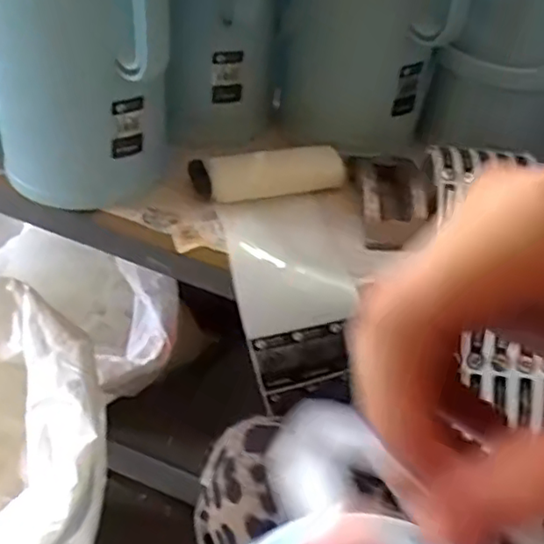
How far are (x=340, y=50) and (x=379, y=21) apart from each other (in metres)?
0.061

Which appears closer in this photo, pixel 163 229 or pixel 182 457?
pixel 163 229

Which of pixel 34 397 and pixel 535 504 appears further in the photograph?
pixel 34 397

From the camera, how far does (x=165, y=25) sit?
48.3cm

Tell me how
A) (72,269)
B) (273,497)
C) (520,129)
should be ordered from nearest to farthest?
(273,497) < (520,129) < (72,269)

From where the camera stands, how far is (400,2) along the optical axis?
56.8 cm

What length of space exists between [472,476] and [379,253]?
0.433m

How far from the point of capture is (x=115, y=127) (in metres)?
0.546

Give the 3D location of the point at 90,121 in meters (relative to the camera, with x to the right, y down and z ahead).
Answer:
(-0.157, -0.131, 0.549)

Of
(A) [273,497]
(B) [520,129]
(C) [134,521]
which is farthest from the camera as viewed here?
(C) [134,521]

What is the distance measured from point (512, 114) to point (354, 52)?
0.576ft

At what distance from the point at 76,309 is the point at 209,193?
576 millimetres

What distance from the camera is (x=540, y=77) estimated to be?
0.607m

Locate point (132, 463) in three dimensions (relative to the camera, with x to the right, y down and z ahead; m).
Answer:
(-0.198, 0.271, 0.904)

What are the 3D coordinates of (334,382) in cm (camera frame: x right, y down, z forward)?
(5.5, 9.8, 56.2)

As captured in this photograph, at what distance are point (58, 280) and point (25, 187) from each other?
1.659 ft

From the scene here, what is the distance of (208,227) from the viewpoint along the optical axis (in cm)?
57.9

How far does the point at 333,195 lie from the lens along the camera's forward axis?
619mm

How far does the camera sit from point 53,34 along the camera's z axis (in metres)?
0.503

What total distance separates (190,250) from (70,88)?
17.0 centimetres

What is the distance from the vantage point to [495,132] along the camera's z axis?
0.685m

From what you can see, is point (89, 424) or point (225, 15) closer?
point (89, 424)

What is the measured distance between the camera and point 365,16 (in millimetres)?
600
